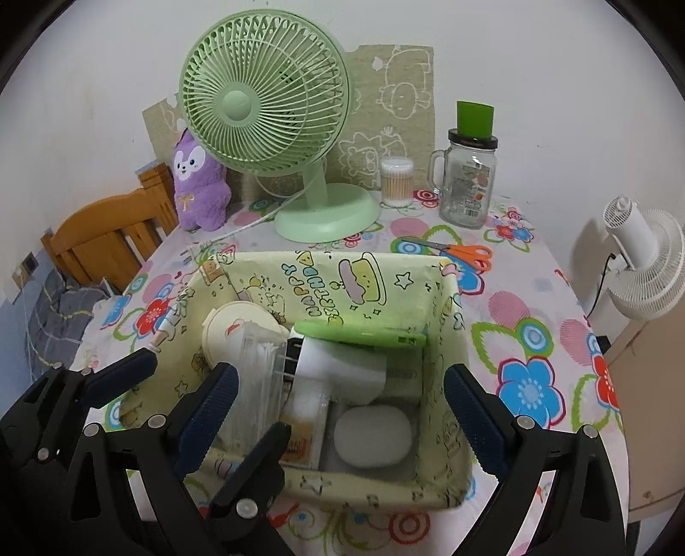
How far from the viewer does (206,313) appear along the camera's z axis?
19.6 cm

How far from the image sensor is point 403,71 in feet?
1.033

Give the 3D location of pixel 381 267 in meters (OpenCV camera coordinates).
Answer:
(0.029, -0.018, 0.182)

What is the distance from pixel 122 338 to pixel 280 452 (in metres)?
0.349

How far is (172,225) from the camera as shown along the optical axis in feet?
1.726

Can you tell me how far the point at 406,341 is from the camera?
15.5 cm

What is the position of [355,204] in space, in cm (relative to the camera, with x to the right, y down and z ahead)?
(2.3, -13.7, 39.5)

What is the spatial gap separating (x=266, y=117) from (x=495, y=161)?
30.1cm

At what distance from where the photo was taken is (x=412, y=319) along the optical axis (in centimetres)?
20.7

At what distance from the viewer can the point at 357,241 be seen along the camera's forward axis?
0.360m

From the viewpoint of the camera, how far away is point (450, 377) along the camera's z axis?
105 millimetres

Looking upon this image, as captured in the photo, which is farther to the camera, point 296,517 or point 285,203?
point 285,203

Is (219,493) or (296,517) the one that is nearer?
(219,493)

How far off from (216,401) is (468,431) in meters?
0.097

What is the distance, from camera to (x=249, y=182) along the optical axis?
0.494 metres

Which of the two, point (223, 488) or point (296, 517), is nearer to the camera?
point (223, 488)

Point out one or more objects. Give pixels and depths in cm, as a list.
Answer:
- flowered worktop (535, 342): 21.3 cm
- green fan (261, 99): 19.5 cm

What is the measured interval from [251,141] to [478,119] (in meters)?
0.277
